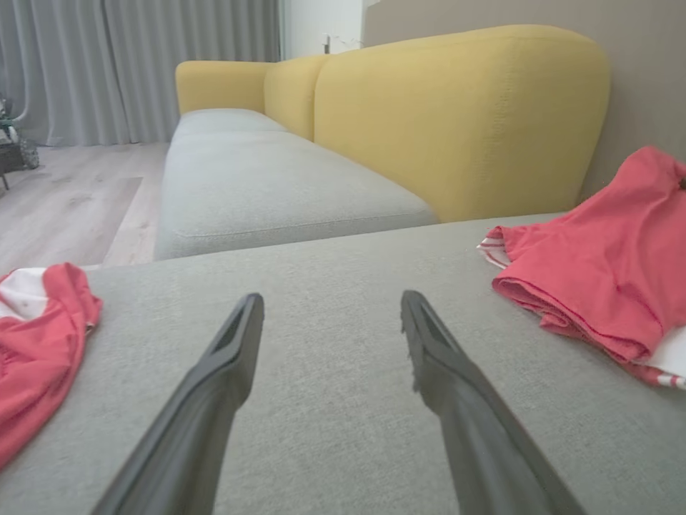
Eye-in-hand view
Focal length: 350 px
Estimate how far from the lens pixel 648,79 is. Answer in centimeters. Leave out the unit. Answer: 61.0
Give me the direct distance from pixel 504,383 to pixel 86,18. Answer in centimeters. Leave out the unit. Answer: 366.0
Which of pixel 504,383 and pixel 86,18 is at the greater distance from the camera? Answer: pixel 86,18
